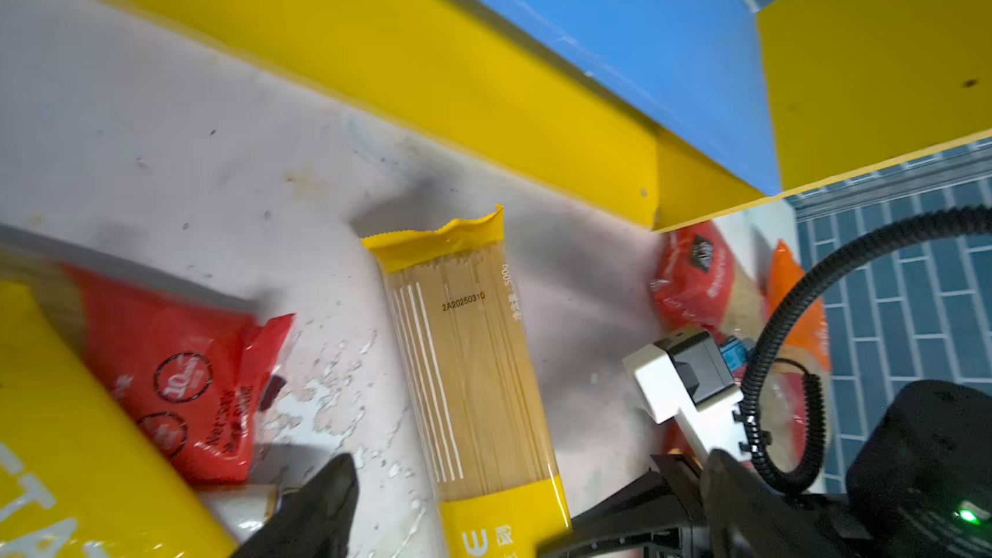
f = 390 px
Along the image's horizontal, which way should someone push the yellow PASTATIME spaghetti pack at (448, 275) to move it toward the red spaghetti pack at (184, 362), right or left?
Answer:
Left.
Want the red spaghetti pack at (184, 362) closer to the image centre? Push it from which side, right or left?
Answer:
Left.
